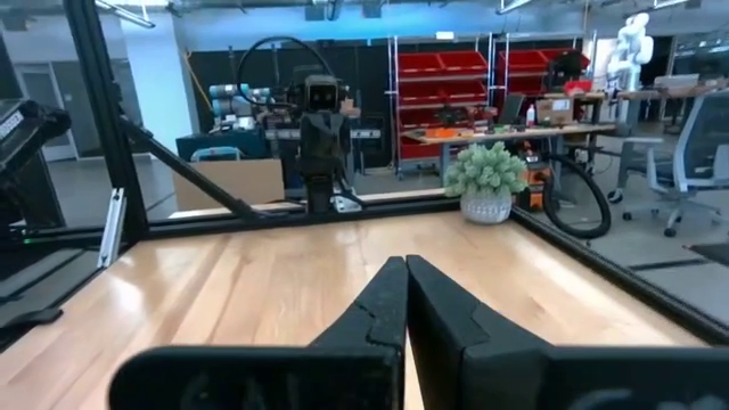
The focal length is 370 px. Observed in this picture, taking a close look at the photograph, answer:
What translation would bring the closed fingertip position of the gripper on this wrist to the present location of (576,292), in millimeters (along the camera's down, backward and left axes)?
(87, -344, -251)

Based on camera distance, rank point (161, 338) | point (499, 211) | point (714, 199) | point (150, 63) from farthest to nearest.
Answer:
point (150, 63), point (714, 199), point (499, 211), point (161, 338)

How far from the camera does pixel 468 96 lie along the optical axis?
398.8 centimetres

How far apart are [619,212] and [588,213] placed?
22.5cm

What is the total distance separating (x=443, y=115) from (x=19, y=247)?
318.4 centimetres

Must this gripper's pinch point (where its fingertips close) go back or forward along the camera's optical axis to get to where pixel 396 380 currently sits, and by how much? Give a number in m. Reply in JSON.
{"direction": "back", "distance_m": 0.072}

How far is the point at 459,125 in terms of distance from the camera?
3.297 meters

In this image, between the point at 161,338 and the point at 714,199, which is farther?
the point at 714,199

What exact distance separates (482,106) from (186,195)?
305.0 cm

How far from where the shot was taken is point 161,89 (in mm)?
3982

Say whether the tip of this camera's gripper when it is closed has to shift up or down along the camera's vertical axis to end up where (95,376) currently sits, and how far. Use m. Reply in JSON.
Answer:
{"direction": "down", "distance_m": 0.148}

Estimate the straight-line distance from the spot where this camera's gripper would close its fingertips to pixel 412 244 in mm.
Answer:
518

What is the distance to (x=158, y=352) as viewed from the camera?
35 mm

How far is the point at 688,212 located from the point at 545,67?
1851mm

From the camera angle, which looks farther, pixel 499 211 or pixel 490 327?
pixel 499 211

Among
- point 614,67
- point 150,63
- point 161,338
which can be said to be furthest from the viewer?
point 150,63

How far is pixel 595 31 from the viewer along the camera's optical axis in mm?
4009

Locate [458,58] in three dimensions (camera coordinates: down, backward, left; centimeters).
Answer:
(-159.1, -393.4, -99.0)

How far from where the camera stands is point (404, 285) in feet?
0.274

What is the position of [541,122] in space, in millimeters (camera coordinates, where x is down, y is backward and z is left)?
(-697, -3016, -1444)

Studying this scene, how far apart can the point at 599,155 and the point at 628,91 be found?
608mm

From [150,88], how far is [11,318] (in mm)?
4230

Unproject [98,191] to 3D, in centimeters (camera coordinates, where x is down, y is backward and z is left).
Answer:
(-13.1, -316.4, 232.5)

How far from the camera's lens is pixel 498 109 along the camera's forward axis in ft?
12.175

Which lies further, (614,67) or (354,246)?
(614,67)

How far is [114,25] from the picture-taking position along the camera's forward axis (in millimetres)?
3800

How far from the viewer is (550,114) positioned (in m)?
2.972
